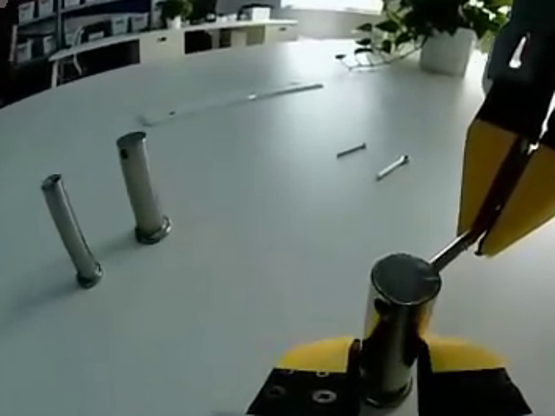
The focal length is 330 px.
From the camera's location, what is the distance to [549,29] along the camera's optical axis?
3.59 inches

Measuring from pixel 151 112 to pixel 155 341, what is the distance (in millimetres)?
366

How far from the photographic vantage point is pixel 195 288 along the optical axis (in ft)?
0.570

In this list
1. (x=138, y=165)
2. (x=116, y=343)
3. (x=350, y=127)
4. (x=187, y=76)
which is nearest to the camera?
(x=116, y=343)

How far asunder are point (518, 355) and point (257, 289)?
0.443 feet

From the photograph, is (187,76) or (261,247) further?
(187,76)

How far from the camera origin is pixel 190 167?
288 millimetres

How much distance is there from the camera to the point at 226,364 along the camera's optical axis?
0.442ft

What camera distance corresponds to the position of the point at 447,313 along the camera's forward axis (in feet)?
0.477

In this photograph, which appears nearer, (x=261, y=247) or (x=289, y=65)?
(x=261, y=247)

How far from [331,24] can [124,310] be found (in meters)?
3.694

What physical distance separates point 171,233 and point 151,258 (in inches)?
0.98

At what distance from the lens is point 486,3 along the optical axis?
1.823ft

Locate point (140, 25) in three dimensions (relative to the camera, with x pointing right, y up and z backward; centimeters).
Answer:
(-231.5, 261.5, -425.5)

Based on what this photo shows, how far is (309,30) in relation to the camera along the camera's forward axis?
3492 millimetres

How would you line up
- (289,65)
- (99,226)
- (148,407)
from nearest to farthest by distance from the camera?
(148,407) → (99,226) → (289,65)

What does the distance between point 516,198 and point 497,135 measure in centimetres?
2.7

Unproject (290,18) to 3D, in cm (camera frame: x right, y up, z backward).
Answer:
(2.4, 233.7, -369.4)

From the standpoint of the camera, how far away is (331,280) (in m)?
0.173

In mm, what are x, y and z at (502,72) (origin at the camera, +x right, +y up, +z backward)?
(90, 57, -106)

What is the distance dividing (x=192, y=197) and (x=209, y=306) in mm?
107

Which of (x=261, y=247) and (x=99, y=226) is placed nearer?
(x=261, y=247)

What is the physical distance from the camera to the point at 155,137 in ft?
1.155
